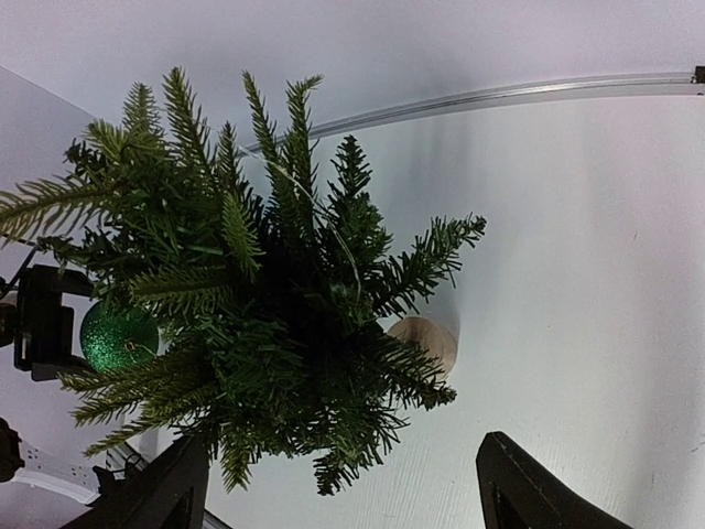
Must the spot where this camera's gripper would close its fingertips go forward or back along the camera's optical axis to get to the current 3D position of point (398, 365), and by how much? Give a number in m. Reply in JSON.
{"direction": "forward", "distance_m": 0.089}

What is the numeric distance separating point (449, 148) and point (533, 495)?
498 mm

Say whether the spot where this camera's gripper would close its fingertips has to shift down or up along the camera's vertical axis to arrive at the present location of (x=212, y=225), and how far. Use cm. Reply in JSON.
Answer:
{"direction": "up", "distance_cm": 6.9}

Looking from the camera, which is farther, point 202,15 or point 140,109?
point 202,15

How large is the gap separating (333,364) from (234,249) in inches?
2.79

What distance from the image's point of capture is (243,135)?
768 mm

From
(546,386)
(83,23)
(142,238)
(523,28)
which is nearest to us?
(142,238)

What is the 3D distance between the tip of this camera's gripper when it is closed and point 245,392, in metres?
0.077

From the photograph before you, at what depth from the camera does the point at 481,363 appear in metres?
0.395

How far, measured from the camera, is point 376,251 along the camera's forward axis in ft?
0.621

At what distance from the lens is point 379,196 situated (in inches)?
21.44

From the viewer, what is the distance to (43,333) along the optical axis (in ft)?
0.924

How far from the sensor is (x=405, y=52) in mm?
473

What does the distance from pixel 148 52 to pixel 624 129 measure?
73.0 cm

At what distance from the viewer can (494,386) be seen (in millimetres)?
379

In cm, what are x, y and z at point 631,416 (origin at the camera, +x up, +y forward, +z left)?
(-15.2, 28.5, -28.9)

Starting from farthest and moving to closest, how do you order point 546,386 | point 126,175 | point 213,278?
point 546,386, point 213,278, point 126,175

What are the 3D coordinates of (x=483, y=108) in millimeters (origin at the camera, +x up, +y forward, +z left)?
(225, 488, -199)

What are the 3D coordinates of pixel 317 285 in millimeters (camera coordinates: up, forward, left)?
(-10, 188, 13)

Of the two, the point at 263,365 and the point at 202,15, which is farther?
the point at 202,15

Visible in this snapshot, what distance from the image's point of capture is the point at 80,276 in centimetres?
32.0

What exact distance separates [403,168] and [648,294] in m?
0.368

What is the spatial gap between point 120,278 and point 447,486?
39.5 cm

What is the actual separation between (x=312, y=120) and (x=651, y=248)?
596 mm

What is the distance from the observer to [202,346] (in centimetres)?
19.4

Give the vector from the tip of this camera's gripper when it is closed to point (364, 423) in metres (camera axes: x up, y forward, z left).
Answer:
(-0.024, 0.079, -0.010)
